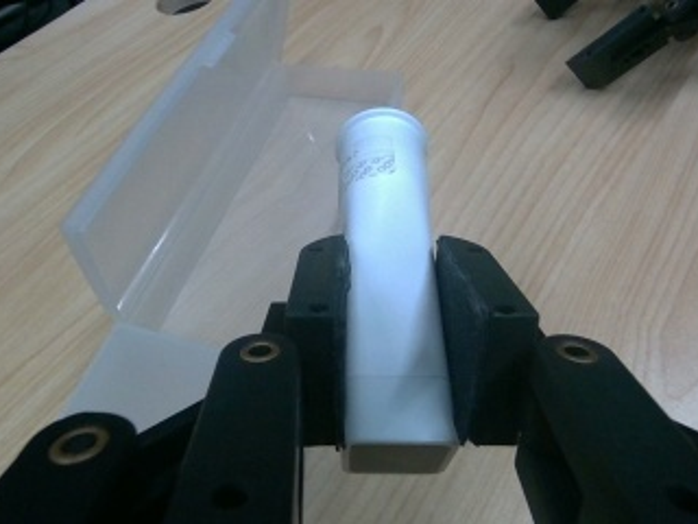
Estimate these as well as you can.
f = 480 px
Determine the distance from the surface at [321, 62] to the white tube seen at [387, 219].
22.0 cm

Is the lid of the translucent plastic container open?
Yes, it is open.

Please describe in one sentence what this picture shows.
A black gripper holds a white cylindrical tube above a light wood-grain table, beside an open, empty translucent plastic box.

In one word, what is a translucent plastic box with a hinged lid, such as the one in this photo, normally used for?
Storage

